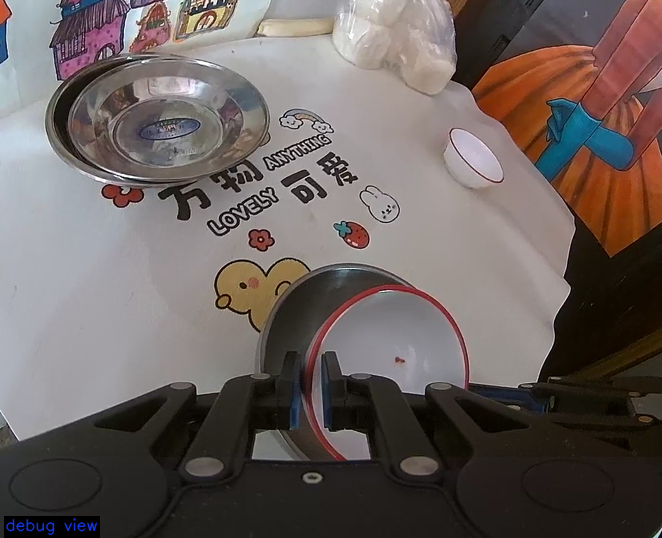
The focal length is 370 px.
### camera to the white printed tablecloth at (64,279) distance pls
About 18.0 cm.

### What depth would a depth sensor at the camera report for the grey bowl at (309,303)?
About 17.5 cm.

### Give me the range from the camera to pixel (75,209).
About 20.2 cm.

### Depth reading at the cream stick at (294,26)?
About 41.8 cm.

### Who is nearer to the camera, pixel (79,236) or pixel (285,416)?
Pixel (285,416).

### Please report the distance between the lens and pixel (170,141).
About 25.3 cm.

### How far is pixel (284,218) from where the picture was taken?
About 27.7 cm.

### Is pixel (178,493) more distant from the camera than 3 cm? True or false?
True.

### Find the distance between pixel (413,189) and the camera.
About 37.2 cm.

